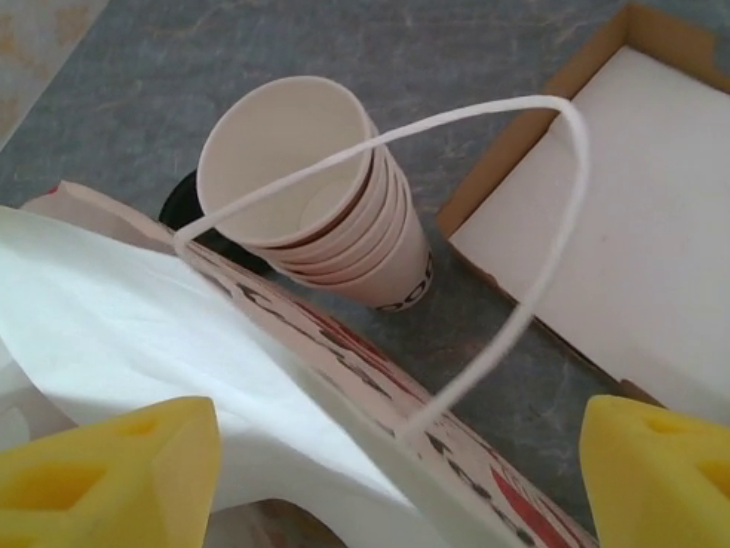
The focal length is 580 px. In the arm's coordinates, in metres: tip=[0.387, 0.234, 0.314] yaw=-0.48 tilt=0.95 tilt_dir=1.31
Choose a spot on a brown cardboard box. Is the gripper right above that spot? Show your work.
Brown cardboard box: pixel (663, 37)
Going straight down, the gripper lands at: (540, 475)
Gap right in the picture: about 0.115 m
Gap up in the picture: about 0.270 m
Picture right, in the arm's axes = (cos(yaw), sin(yaw)) = (cos(-0.48), sin(-0.48)) = (0.887, -0.462)
Picture up, in the arm's axes = (-sin(yaw), cos(yaw)) = (0.462, 0.887)
Move = gap right * picture right + gap up * picture up = 0.115 * (0.887, -0.462) + 0.270 * (0.462, 0.887) = (0.227, 0.186) m
New position = tip + move = (0.387, 0.234) + (0.227, 0.186) = (0.614, 0.420) m
Distance to move = sqrt(0.227^2 + 0.186^2) = 0.293 m
Lined up (within 0.02 m)? 0.293 >= 0.02, so no
